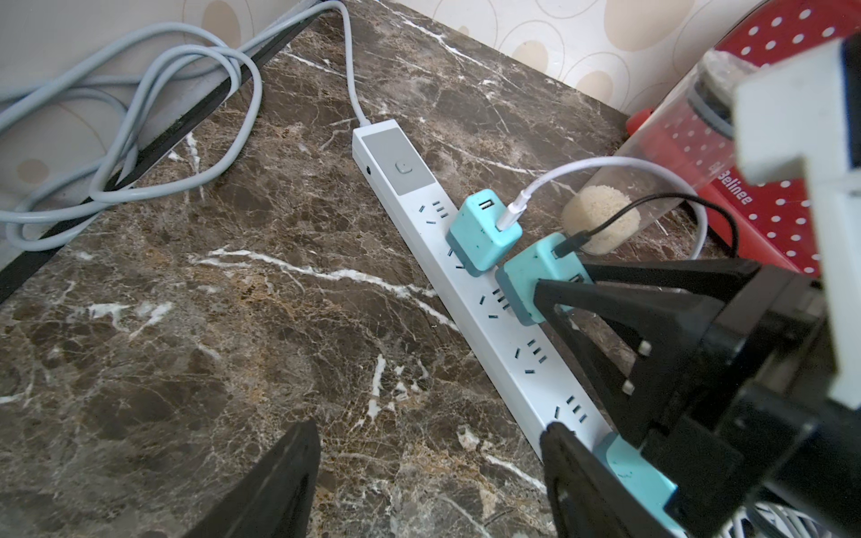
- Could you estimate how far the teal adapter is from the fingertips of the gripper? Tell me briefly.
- 113 mm away.
